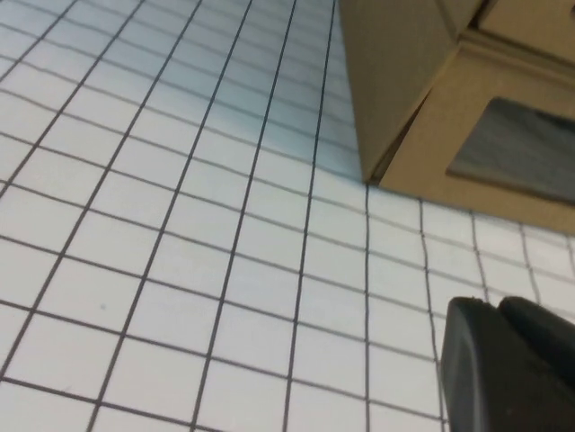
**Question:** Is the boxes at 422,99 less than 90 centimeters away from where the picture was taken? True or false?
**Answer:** True.

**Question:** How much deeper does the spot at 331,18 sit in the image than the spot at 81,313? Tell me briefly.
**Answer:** Something like 35.2 centimeters.

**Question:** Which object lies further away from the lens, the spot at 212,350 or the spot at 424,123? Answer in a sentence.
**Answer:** That's the spot at 424,123.

